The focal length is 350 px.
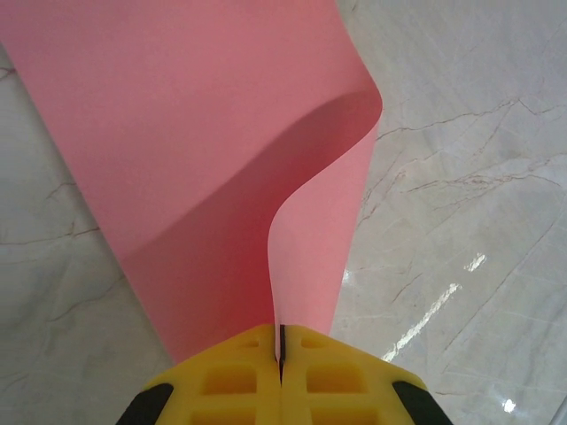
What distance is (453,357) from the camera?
0.151 m

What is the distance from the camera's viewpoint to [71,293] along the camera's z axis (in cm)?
8.6

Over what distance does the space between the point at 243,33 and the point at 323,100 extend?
0.108ft

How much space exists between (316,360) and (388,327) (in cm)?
7.4

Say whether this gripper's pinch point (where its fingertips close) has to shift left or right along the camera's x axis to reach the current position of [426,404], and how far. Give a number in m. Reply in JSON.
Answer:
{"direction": "right", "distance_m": 0.023}

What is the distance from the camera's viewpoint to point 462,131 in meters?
0.148

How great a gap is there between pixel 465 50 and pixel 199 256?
140mm

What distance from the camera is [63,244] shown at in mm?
85

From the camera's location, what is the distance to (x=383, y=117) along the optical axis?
12.8 centimetres

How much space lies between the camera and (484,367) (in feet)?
0.528

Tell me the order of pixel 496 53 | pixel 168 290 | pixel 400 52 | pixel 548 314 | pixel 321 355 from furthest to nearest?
pixel 548 314
pixel 496 53
pixel 400 52
pixel 168 290
pixel 321 355

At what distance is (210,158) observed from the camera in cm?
9.9

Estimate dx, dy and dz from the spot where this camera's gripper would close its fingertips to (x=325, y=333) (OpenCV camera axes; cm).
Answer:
(1.5, 0.6, 2.7)

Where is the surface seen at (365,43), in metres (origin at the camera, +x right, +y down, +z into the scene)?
(0.031, -0.061, 0.123)

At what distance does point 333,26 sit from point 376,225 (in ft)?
0.232

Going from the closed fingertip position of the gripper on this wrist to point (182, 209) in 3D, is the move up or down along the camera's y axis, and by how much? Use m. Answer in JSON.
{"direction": "up", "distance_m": 0.036}

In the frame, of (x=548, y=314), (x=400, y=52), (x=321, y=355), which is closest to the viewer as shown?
(x=321, y=355)

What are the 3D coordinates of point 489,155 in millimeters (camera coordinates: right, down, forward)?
(96, -27, 157)

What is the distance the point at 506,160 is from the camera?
163mm

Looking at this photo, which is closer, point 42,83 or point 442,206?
point 42,83

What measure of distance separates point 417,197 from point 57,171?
0.400ft

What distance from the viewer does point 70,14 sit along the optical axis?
8.2 centimetres

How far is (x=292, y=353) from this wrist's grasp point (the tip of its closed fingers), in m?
0.021

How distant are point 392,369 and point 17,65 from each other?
0.342 feet

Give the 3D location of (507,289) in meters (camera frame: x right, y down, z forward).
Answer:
(0.111, 0.037, 0.167)

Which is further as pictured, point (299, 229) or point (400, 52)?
point (400, 52)

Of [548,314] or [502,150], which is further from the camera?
[548,314]
